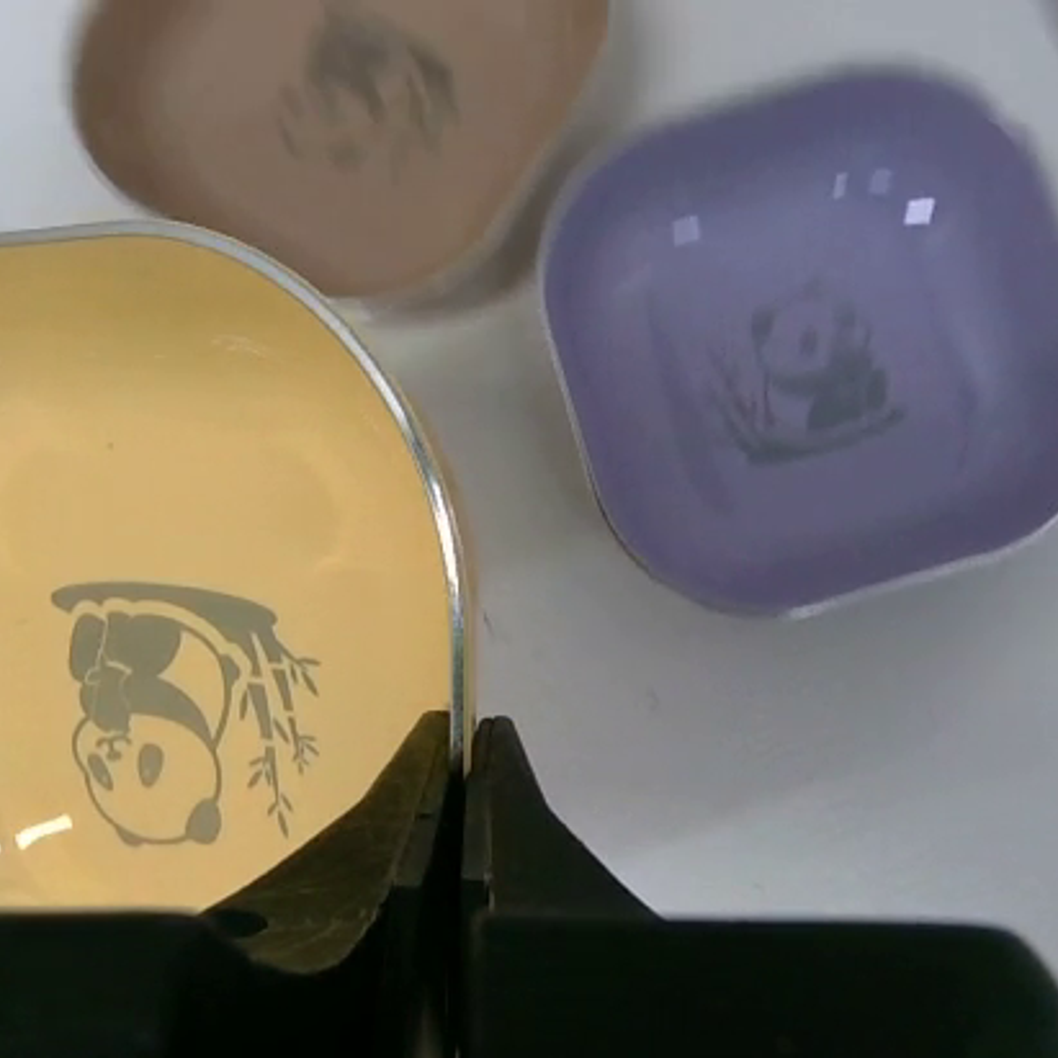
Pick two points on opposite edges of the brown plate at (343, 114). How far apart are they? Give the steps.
Real span: about 13.9 cm
Opposite edges: (88, 151), (554, 151)
Span in pixels = 554 - 88 = 466 px
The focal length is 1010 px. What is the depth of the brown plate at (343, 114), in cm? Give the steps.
Depth = focal length * real span / span in pixels = 1010 * 13.9 / 466 = 30.1 cm
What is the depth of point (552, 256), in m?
0.287
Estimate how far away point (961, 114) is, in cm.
28.5
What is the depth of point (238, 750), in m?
0.177
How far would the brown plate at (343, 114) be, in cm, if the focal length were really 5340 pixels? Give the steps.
Depth = focal length * real span / span in pixels = 5340 * 13.9 / 466 = 159.3 cm
